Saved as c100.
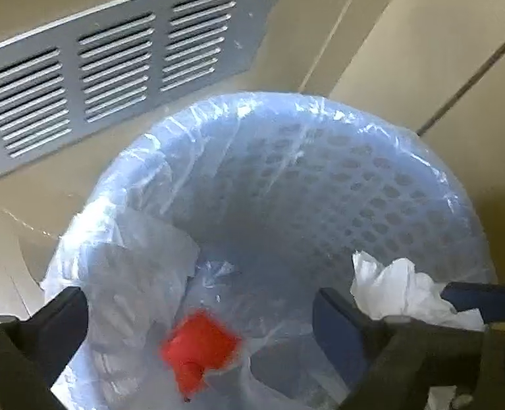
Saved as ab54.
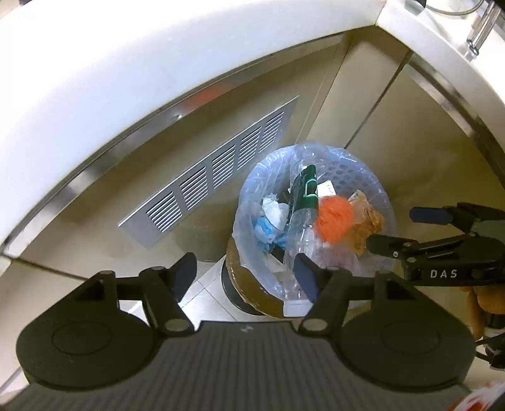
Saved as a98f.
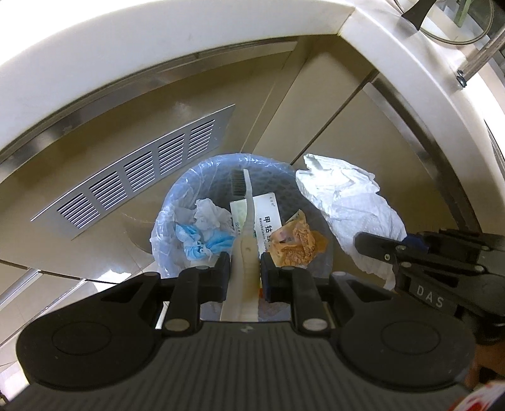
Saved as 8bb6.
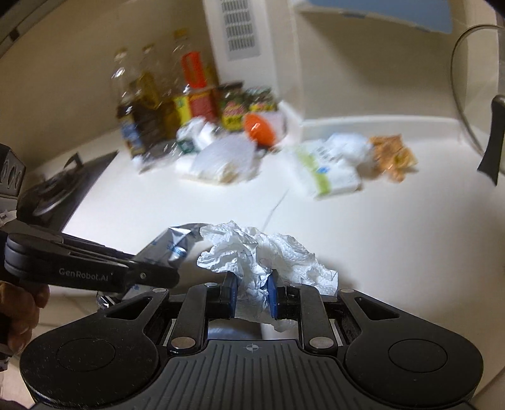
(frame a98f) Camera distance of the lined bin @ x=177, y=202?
That's 29.1 cm.
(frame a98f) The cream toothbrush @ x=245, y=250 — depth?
Roughly 15.7 cm.
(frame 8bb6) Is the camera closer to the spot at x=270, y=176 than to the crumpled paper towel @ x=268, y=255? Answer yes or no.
No
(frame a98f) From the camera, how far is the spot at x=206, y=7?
About 8.3 cm.
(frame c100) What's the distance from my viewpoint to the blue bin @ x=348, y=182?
Around 30.8 cm.
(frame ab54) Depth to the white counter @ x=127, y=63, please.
Somewhere near 6.5 cm.
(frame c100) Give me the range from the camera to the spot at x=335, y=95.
Approximately 35.5 cm.
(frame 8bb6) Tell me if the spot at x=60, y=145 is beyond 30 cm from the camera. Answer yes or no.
Yes
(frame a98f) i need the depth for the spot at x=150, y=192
Roughly 27.6 cm.
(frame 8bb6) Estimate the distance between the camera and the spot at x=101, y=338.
Looks like 5.1 cm.
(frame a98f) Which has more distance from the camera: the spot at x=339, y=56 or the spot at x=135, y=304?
The spot at x=339, y=56, by depth.
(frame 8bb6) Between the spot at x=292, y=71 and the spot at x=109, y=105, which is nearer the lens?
The spot at x=292, y=71 is in front.
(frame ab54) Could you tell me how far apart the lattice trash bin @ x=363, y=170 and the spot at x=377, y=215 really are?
7.6 cm
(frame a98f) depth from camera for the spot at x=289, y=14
About 11.8 cm from the camera.
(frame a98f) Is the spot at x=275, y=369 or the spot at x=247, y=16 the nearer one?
Closer: the spot at x=275, y=369
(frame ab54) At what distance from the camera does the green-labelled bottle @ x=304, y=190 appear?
Around 29.0 cm.
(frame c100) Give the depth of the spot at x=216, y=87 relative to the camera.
25.0 cm.
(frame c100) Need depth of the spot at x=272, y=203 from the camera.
Its depth is about 33.8 cm.
